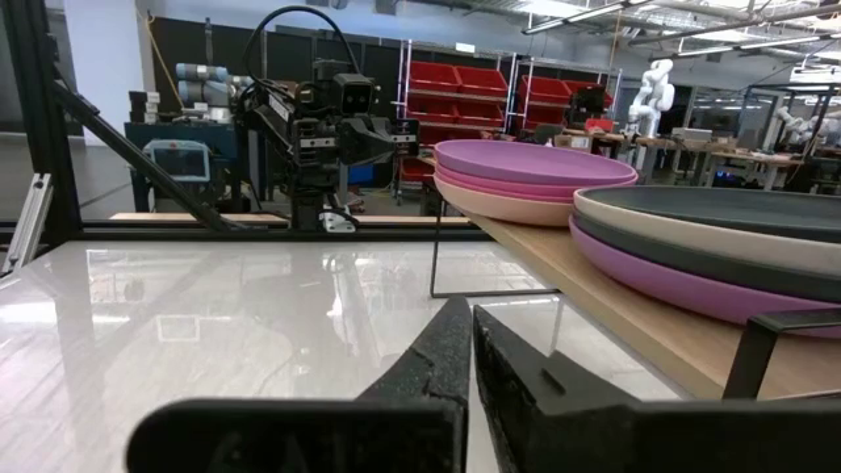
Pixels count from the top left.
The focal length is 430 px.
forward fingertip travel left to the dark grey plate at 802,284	2 inches.
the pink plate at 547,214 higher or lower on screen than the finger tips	Higher.
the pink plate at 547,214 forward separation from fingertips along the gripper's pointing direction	9 inches.
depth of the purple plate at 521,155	18 inches.
